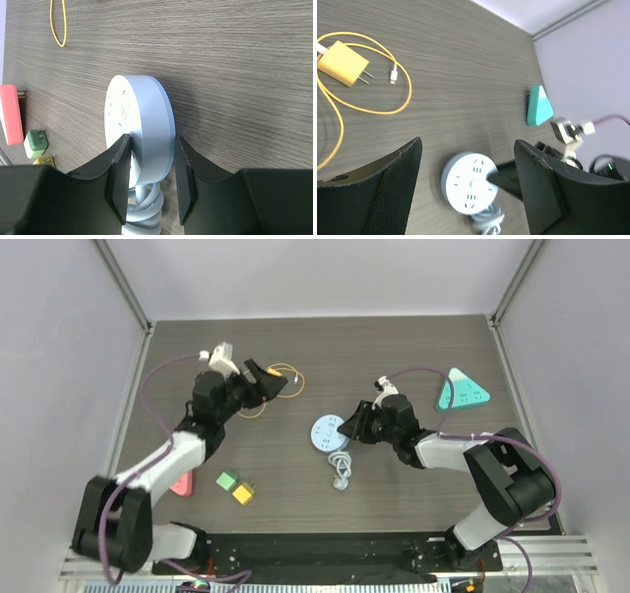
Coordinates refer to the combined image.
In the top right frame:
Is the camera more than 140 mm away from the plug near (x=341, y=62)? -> yes
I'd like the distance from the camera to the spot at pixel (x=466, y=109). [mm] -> about 416 mm
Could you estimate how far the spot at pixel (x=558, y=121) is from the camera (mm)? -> about 341 mm
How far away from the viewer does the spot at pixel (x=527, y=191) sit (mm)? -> about 115 mm
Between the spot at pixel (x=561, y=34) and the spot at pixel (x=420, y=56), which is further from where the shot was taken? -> the spot at pixel (x=561, y=34)
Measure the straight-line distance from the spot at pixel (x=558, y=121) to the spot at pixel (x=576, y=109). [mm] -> about 466 mm
